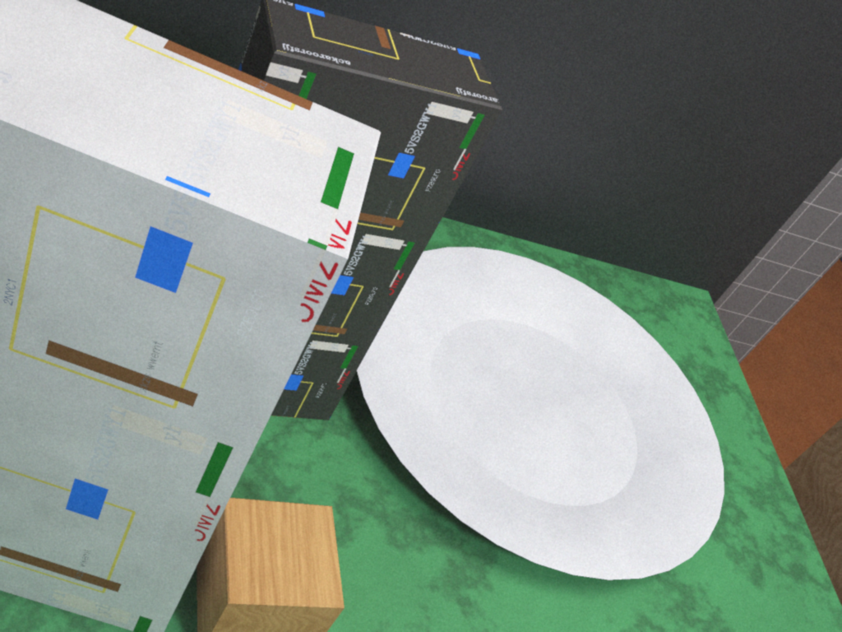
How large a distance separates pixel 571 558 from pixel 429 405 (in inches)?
3.89

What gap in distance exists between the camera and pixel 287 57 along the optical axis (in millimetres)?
300

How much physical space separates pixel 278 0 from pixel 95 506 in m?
0.17

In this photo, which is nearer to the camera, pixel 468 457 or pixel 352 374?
pixel 352 374

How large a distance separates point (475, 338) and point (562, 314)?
0.07 meters

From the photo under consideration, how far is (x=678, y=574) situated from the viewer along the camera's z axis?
0.47m

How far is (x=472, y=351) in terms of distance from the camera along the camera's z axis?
51.5 centimetres

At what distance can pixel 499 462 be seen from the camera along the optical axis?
18.42 inches

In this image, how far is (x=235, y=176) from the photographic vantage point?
22.5cm

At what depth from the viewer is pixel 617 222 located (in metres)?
0.61

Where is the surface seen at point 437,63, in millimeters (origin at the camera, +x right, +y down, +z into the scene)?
(6, -87, 335)

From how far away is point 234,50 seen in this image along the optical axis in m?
0.50

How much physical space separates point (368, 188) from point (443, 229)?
0.24m

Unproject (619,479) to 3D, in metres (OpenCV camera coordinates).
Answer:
(0.102, 0.083, 0.494)

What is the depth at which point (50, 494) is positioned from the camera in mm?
294

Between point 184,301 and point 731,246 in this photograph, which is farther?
point 731,246

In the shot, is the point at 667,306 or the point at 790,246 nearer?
the point at 667,306
